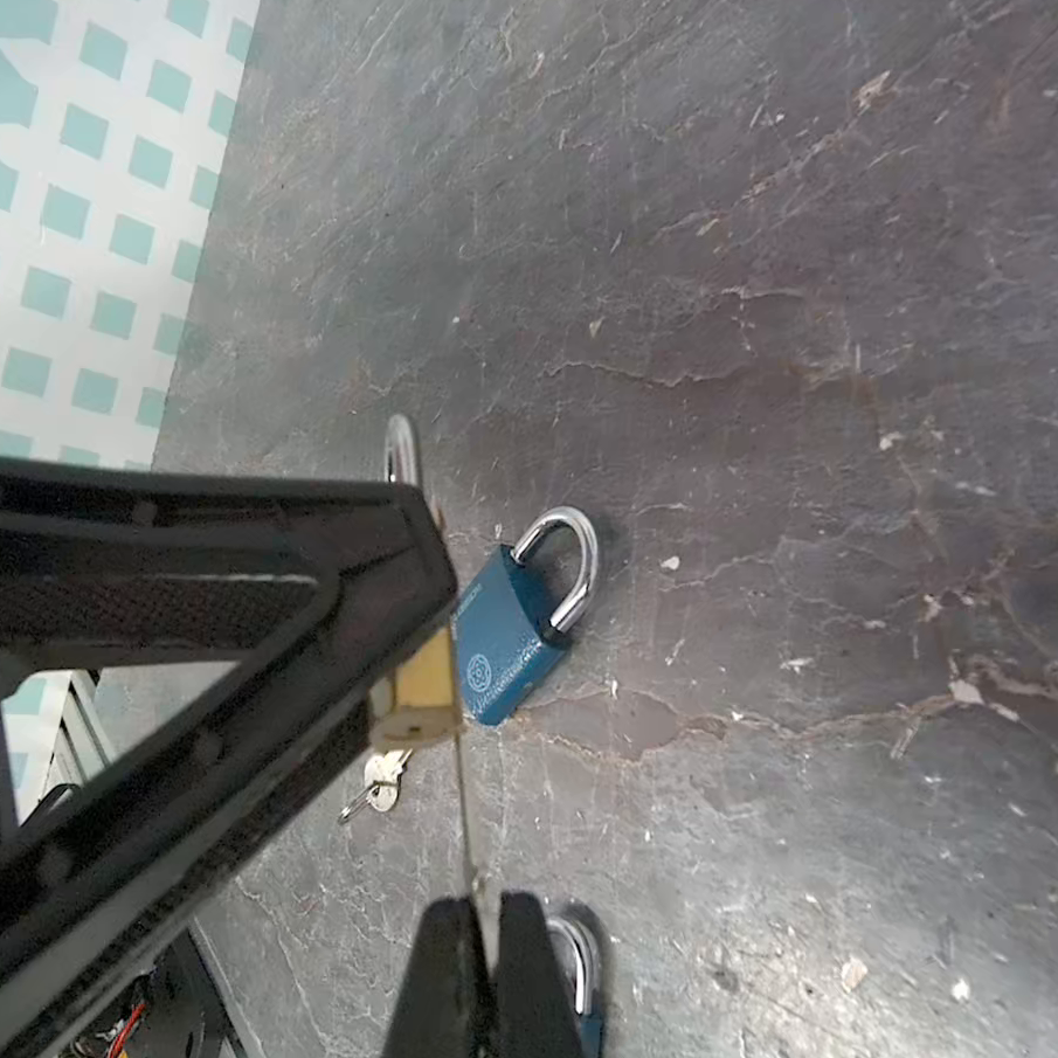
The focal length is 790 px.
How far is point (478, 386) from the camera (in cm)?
27.9
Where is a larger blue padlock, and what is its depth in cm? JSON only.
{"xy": [510, 641], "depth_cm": 22.1}
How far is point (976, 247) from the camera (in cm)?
15.6
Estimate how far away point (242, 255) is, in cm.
51.5
